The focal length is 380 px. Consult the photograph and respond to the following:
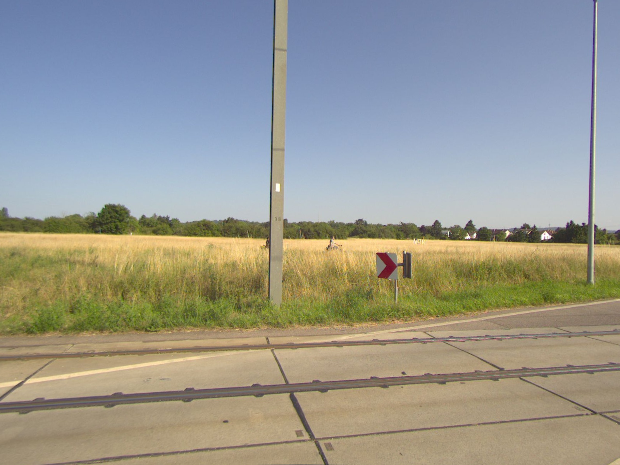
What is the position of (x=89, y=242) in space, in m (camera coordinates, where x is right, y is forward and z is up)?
(-9.70, 16.59, -0.43)

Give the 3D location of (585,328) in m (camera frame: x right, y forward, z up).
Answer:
(4.74, 6.64, -1.58)

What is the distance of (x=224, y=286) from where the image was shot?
815 centimetres

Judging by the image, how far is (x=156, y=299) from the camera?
7245 millimetres

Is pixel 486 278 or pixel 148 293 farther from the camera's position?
pixel 486 278

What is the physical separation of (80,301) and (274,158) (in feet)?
13.6

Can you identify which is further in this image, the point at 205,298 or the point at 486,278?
the point at 486,278

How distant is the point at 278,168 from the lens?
22.7ft

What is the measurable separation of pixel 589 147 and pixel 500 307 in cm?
705

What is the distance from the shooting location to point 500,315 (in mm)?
7346

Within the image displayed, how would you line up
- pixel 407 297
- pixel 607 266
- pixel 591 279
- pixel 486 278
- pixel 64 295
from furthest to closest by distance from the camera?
pixel 607 266 > pixel 591 279 > pixel 486 278 > pixel 407 297 > pixel 64 295

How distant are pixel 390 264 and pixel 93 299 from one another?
5.54 metres

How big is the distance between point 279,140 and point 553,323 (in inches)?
229

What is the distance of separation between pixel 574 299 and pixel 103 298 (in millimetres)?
10436

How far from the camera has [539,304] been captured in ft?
27.6

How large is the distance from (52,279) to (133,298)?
2363mm

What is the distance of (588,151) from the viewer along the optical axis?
1180 cm

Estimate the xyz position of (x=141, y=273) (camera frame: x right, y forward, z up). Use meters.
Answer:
(-3.45, 7.73, -0.81)

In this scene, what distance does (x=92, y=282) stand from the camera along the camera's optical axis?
7390 millimetres

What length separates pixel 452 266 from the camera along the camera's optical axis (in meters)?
11.5

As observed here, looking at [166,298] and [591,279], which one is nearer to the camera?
[166,298]

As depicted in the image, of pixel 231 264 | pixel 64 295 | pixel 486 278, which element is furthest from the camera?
pixel 486 278

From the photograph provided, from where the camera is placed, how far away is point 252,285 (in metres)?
8.26
